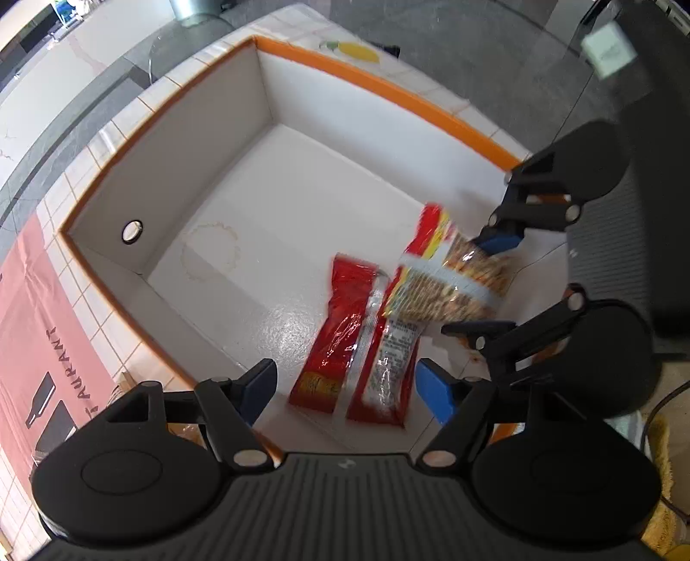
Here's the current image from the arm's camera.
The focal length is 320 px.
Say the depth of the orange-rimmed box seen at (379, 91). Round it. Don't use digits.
twenty centimetres
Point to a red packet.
(362, 341)
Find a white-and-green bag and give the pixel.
no white-and-green bag in view
